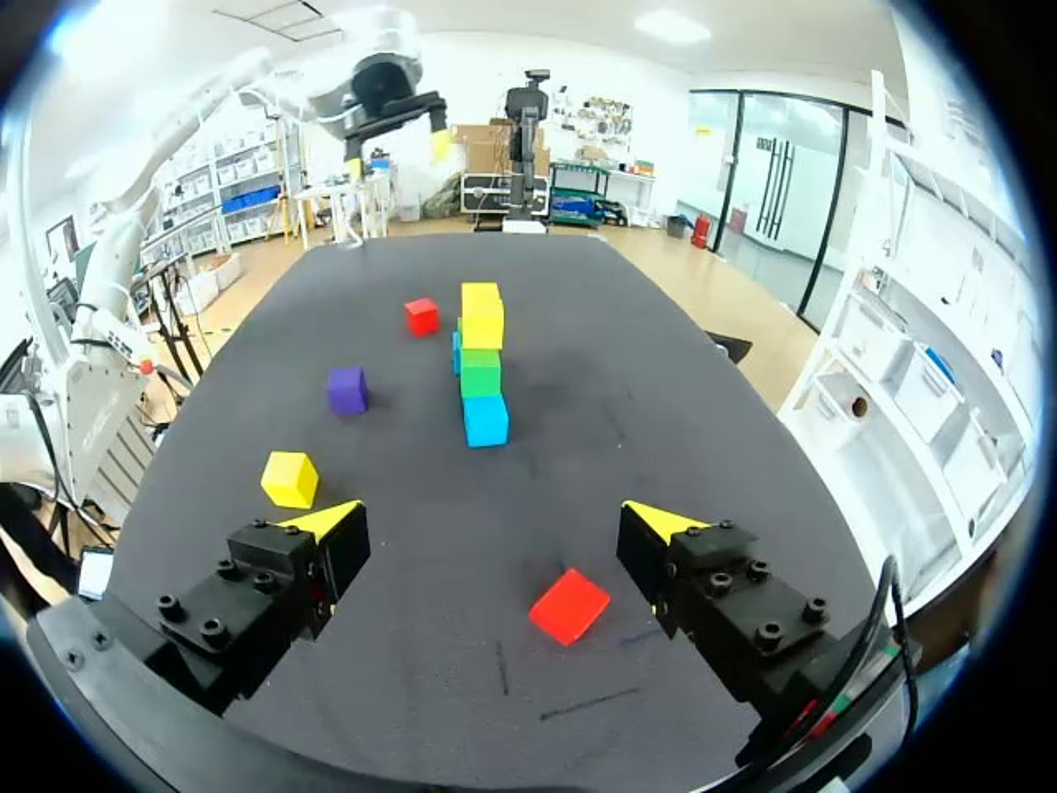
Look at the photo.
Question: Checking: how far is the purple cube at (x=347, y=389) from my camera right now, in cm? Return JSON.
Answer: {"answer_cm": 27.3}

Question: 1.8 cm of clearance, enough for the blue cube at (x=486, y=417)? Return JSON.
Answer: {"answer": false}

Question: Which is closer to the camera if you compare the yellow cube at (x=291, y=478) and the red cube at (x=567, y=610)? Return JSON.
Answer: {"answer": "red cube"}

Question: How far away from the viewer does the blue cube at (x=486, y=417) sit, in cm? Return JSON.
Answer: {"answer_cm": 26.1}

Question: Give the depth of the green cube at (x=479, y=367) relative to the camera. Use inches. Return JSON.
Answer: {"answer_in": 10.2}

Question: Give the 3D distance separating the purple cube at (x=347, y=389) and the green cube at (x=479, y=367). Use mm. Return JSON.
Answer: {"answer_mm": 116}

